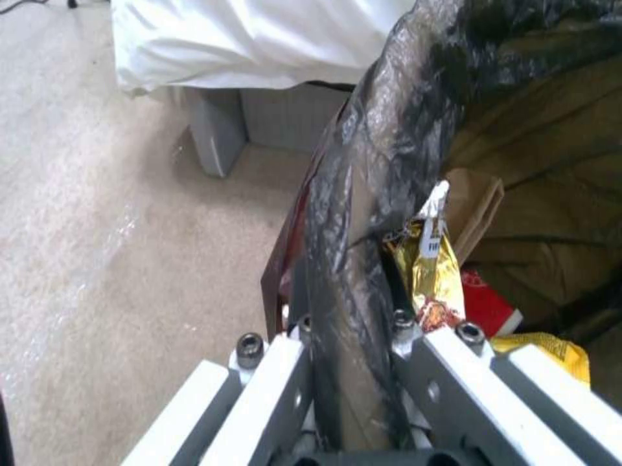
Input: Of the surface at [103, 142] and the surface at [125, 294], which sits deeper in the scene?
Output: the surface at [103, 142]
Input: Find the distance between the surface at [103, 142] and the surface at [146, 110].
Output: 12.4 cm
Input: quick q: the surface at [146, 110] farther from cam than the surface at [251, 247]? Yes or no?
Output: yes
